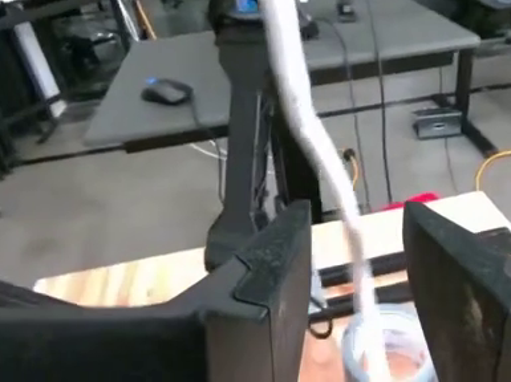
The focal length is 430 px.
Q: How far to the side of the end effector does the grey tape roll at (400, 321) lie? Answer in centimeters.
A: right: 8.2 centimeters
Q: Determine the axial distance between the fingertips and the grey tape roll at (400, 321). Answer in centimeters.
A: approx. 29.2 centimeters
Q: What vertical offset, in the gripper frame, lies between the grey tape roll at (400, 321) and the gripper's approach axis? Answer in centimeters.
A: down: 30.7 centimeters
